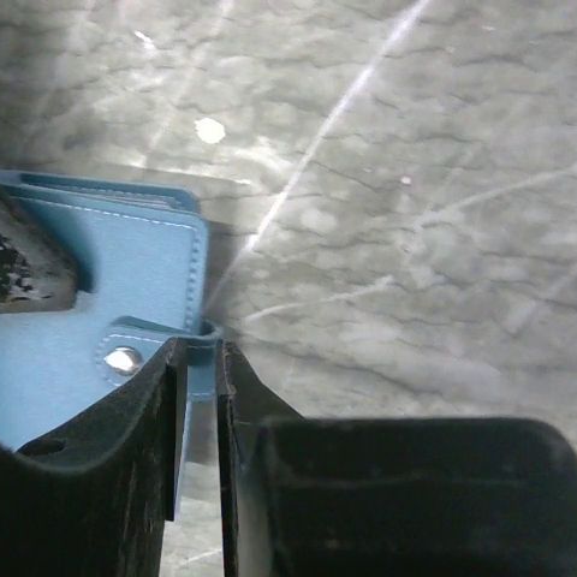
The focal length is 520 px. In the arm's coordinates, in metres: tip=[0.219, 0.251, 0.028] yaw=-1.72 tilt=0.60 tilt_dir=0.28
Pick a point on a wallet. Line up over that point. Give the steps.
Wallet: pixel (60, 355)
Spot straight below the gripper: (207, 342)
Offset right in the image ≈ -0.048 m
Offset up in the image ≈ -0.009 m
Image right, in the arm's axes = (cos(yaw), sin(yaw)) = (cos(-1.72), sin(-1.72)) = (-0.149, -0.989)
Image up, in the arm's axes = (-sin(yaw), cos(yaw)) = (0.989, -0.149)
Move = offset right × image right + offset up × image up = -0.048 × (-0.149, -0.989) + (-0.009) × (0.989, -0.149) = (-0.002, 0.049) m
Target = tip + move = (0.219, 0.251) + (-0.002, 0.049) = (0.217, 0.300) m
Length of the move = √((-0.002)² + 0.049²) = 0.049 m
Lined up already (within 0.02 m)? 0.049 ≥ 0.02, so no
